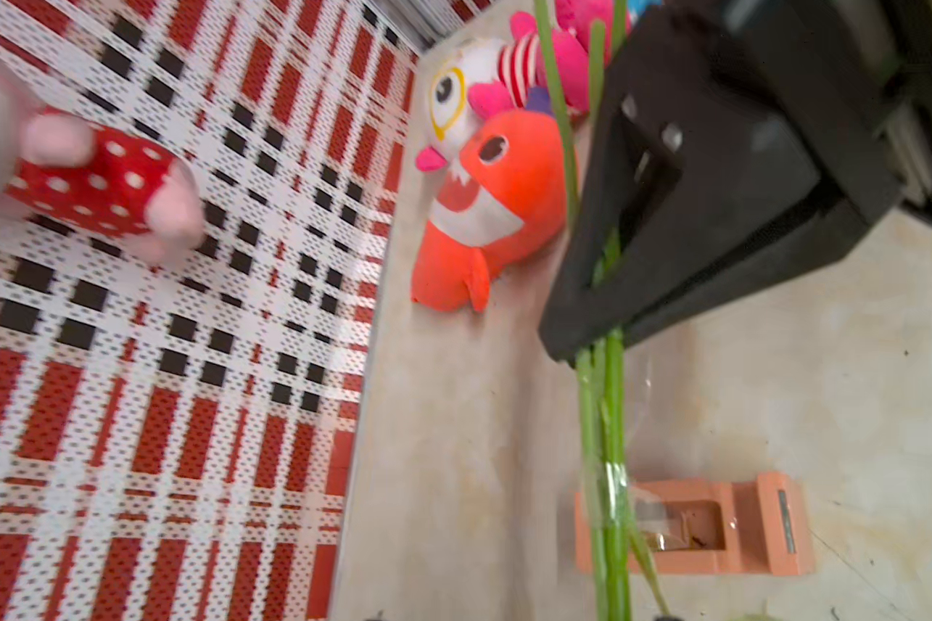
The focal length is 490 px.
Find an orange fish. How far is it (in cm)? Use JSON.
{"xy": [500, 202], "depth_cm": 35.1}
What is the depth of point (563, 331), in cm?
13.4
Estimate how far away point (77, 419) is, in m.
0.368
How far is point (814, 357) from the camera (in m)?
0.280
